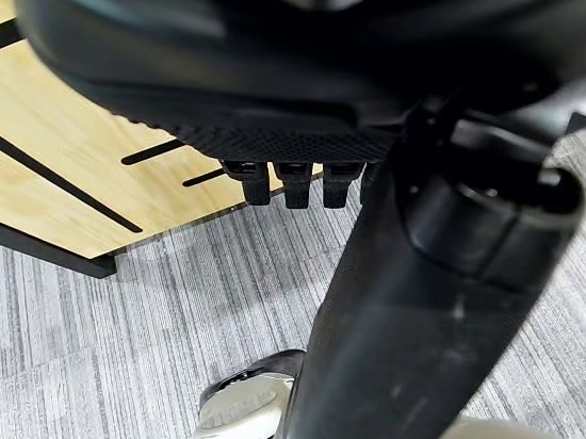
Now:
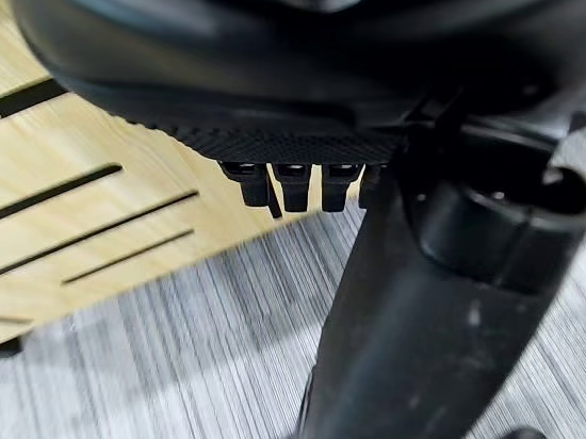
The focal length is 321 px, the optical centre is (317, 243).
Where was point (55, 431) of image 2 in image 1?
[148, 342]
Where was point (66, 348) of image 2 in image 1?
[158, 270]
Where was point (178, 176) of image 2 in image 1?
hidden
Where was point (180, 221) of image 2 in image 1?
hidden
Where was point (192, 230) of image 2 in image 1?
hidden
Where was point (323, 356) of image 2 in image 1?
on the gripper
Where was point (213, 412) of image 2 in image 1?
[296, 328]
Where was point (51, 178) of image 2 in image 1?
hidden
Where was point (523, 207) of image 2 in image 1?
on the gripper
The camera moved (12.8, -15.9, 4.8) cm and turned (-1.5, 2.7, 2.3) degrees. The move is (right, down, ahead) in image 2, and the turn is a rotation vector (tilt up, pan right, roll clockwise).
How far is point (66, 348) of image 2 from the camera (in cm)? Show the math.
Match in image 1: (158, 270)
Lens distortion: small
Without the rotation = (158, 270) rotated by (1.5, -2.7, -2.3) degrees = (140, 269)
Disparity in y = 269 - 348 = -79 px
Pixels from centre = 269 - 243 = 26 px
Depth = (focal length · move down - pixels from centre · move ahead) / disparity = (321 · (-15.9) - 26 · 4.8) / (-79) = (-5103.9 - 124.8) / (-79) = -5228.7 / (-79) = 66.2 cm
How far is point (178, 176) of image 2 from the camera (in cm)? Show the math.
Match in image 1: hidden, so can't triangulate
Depth by eye ≈ 32.8 cm
